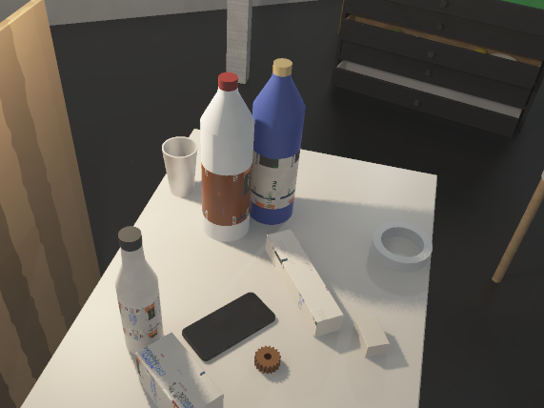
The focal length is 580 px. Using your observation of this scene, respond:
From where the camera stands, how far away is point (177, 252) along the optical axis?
1.038 meters

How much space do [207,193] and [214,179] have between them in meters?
0.044

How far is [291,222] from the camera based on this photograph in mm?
1117

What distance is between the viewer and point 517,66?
2452 mm

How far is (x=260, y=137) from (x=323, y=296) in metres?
0.284

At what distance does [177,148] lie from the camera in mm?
1136

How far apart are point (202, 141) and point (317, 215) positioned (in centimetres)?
30.2

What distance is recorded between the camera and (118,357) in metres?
0.864

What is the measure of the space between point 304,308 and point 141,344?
263 millimetres

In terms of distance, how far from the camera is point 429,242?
1.066m

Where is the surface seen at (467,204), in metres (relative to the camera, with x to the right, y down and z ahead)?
(0.743, 0.003, 2.293)

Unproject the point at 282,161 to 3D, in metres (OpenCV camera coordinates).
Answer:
(0.017, -0.073, 1.012)

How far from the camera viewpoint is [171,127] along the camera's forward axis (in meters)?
2.562

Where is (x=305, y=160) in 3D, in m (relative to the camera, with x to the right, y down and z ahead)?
(0.071, -0.093, 1.267)

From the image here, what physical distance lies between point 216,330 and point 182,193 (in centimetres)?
33.6

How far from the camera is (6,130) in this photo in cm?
118.0

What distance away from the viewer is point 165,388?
2.459ft

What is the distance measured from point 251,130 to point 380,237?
1.048ft
